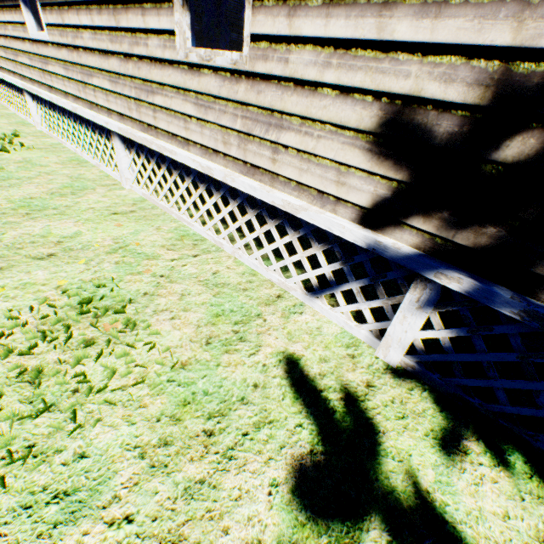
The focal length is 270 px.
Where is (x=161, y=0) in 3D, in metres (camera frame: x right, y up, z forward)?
(-1.08, 2.66, 2.66)

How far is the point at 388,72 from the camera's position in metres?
1.65

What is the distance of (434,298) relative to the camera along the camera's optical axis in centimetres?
196

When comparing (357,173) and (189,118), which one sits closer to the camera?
(357,173)

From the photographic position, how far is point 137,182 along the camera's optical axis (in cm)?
520

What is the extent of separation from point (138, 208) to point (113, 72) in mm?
1830

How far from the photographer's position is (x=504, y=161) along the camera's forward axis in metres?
1.45

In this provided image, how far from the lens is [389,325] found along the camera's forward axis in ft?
7.51

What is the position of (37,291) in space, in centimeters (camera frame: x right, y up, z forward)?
(-225, -19, 261)

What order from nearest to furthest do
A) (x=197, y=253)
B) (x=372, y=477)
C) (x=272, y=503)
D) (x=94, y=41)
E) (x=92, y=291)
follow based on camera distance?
(x=272, y=503)
(x=372, y=477)
(x=92, y=291)
(x=197, y=253)
(x=94, y=41)

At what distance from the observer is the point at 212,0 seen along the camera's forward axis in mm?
4473

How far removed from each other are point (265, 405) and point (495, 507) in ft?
4.97

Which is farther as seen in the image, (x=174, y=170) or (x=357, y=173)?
(x=174, y=170)

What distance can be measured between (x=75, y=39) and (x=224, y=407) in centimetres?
565

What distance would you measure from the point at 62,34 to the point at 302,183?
5107mm

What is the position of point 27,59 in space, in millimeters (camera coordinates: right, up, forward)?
(-5257, 4581, 5852)

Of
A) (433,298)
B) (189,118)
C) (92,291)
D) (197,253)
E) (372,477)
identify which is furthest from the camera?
(197,253)

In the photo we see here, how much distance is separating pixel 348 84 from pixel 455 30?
0.61 metres

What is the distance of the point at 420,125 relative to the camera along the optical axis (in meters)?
1.64

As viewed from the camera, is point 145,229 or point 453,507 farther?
point 145,229

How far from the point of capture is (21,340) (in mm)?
2170

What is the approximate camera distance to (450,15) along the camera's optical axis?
139cm

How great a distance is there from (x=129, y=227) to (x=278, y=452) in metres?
3.40
